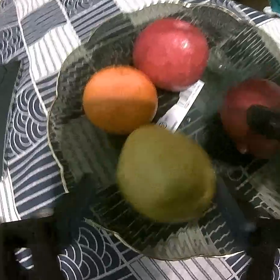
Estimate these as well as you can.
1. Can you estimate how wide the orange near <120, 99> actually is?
Around 6.2 cm across.
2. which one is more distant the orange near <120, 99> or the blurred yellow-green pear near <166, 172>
The orange sits farther back.
